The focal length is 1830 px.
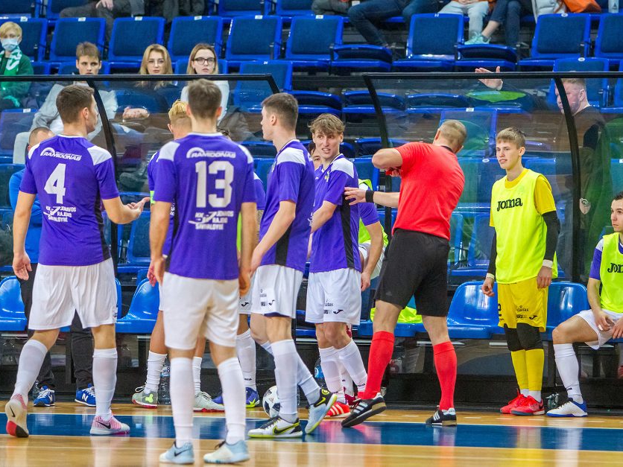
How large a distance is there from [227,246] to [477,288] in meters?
6.82

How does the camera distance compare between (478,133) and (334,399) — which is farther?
(478,133)

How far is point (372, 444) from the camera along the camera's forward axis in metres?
10.3

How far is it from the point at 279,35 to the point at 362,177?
7.55 m

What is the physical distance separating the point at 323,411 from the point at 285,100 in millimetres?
1896

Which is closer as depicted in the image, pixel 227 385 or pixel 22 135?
pixel 227 385

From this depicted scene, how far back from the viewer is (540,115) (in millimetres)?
14868

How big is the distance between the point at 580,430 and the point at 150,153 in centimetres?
509

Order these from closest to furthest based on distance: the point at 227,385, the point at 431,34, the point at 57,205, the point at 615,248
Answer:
the point at 227,385 < the point at 57,205 < the point at 615,248 < the point at 431,34

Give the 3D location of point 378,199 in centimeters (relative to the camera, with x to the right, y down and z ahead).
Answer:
(46, -23, 1255)

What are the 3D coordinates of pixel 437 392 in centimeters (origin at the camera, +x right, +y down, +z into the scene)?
(104, 131, 1511)

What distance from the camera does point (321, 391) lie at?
11.5m

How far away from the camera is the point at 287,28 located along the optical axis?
83.4 feet

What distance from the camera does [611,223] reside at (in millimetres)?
14764

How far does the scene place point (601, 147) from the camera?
14858 mm

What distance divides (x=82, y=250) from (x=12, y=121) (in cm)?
537

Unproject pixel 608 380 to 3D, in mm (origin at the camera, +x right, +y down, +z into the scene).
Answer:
(2414, 1199, 14865)

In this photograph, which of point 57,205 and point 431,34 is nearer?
point 57,205

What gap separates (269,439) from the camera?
34.7ft

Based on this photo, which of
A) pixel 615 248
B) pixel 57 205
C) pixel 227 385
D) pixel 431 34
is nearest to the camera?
pixel 227 385

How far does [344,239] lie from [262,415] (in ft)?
4.88

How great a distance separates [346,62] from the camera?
74.3 feet

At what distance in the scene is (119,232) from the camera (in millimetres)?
15944
